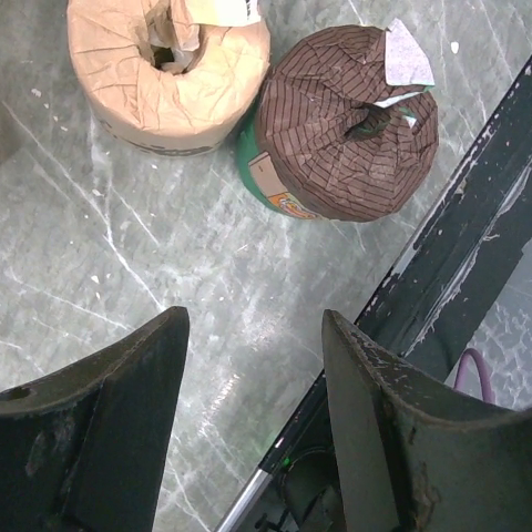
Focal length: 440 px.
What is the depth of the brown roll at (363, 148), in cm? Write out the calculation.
Physical span ≈ 11.5 cm
Edges: (290, 51), (404, 202)
Span in the image = √((404 - 290)² + (202 - 51)²) = 189 px
Depth = focal length × physical span / span in the image = 440 × 11.5 / 189 = 26.8 cm
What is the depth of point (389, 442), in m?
0.076
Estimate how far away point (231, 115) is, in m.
0.251
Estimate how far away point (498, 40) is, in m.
0.423
